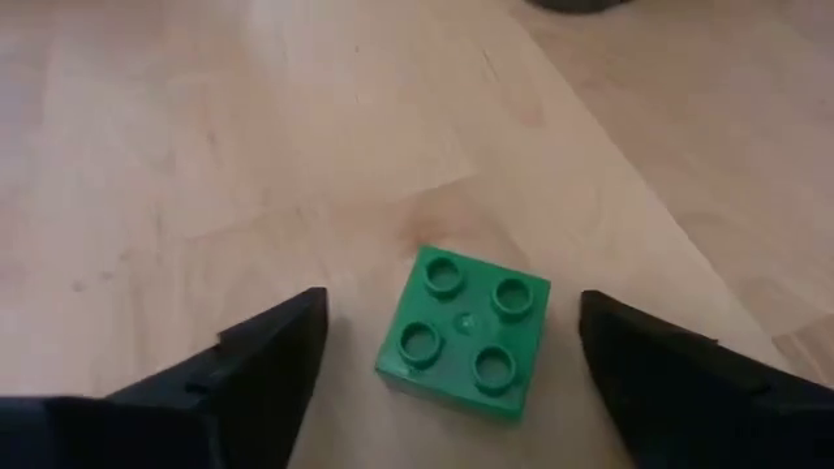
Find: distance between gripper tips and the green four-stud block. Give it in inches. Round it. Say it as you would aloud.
one inch
